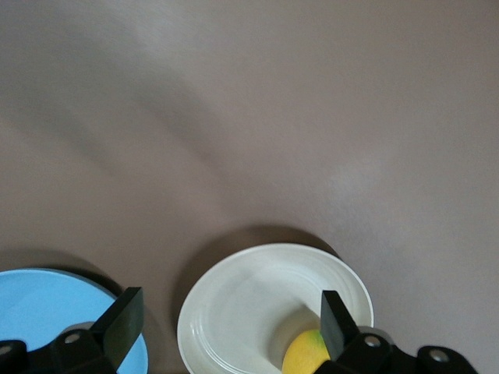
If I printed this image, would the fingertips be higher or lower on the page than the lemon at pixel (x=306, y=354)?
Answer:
Higher.
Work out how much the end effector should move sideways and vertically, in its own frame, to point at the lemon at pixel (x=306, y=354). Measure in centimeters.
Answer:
6.2 cm right and 10.3 cm down.
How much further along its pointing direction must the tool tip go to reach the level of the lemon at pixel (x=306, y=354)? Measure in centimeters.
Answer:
Approximately 11.2 cm.
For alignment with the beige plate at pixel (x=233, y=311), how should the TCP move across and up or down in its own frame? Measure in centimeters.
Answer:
0.9 cm left and 7.4 cm down.
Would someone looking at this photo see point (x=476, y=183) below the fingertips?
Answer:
No.
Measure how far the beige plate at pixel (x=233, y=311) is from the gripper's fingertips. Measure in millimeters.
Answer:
Approximately 157 mm.
